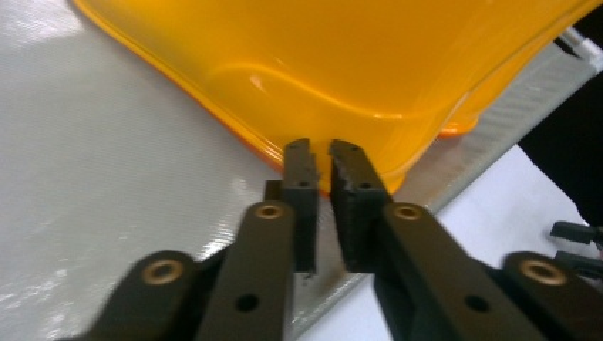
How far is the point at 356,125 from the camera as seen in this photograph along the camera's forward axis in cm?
13.9

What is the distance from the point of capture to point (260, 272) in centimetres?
5.8

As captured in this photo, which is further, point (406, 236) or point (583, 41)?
point (583, 41)

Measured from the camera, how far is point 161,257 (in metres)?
0.064

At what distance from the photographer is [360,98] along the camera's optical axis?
14.0 cm

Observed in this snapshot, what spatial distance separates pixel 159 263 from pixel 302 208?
0.127ft

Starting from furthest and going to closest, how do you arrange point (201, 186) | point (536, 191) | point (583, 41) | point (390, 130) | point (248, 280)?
1. point (536, 191)
2. point (583, 41)
3. point (201, 186)
4. point (390, 130)
5. point (248, 280)

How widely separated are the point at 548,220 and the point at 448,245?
47.9 centimetres

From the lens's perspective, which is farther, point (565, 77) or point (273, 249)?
point (565, 77)

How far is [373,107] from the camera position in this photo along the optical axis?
138 mm

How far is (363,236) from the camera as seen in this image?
86mm

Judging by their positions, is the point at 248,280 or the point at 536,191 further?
the point at 536,191

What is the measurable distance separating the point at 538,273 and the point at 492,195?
1.347ft

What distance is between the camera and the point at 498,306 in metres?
0.050

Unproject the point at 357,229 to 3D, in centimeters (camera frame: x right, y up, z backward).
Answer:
(1.6, -1.6, -8.6)

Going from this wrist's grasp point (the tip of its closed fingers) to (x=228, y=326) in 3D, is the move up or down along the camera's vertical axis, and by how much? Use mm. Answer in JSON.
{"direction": "down", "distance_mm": 29}

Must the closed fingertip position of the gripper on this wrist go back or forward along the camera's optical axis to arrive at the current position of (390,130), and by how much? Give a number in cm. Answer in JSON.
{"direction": "forward", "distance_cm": 2.9}

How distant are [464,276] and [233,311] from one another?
4.2cm

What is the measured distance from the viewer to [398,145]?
139 mm

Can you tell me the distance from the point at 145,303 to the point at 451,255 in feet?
0.193

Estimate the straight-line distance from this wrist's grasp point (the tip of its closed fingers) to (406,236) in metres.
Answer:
0.047

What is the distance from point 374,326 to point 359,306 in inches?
0.91

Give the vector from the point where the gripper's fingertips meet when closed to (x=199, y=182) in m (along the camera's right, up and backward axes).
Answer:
(-0.072, -0.012, -0.095)

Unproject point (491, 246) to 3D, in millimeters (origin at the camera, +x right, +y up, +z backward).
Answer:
(233, -93, -377)

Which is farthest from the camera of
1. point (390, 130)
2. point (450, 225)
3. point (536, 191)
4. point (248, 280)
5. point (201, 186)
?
point (536, 191)

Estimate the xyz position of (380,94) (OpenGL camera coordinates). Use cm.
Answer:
(3.5, 3.4, -13.7)

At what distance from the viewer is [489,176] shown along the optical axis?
428 millimetres
